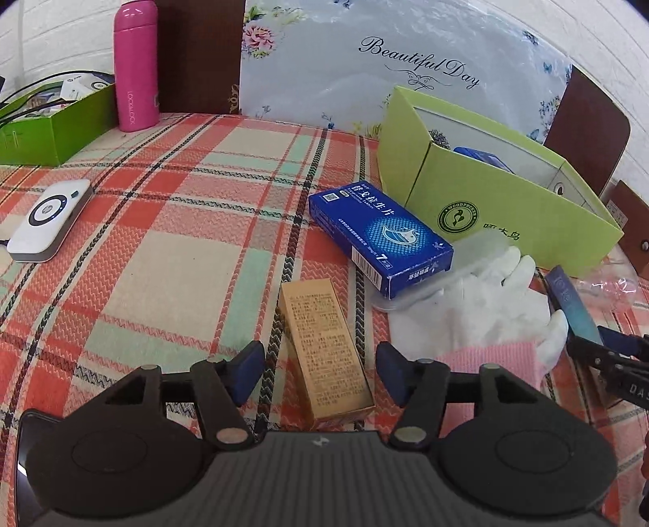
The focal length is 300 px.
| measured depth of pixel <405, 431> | 0.06 meters |
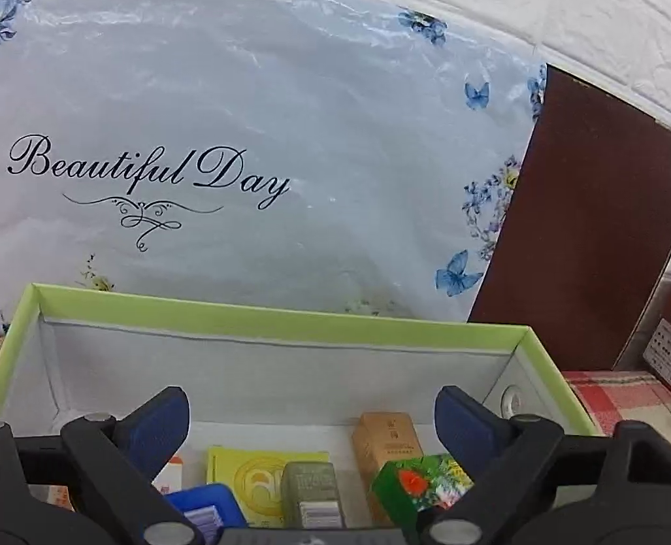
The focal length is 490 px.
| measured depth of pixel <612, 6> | 0.28 meters |
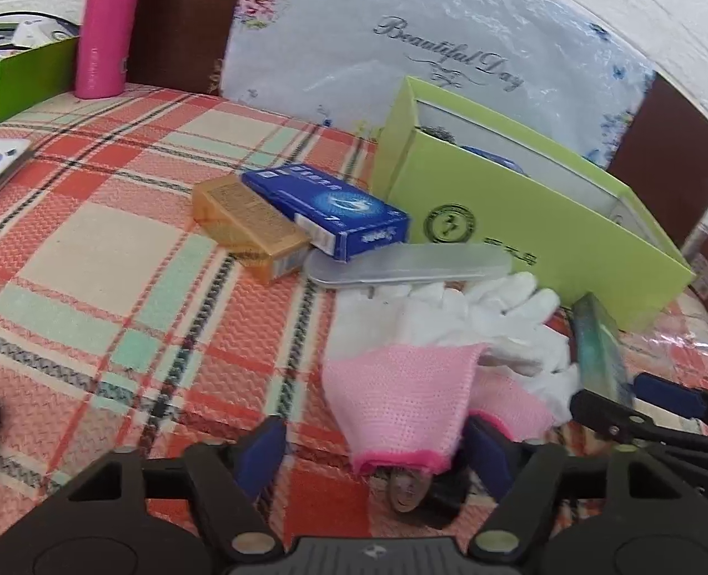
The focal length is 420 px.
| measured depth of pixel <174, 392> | 0.16 meters |
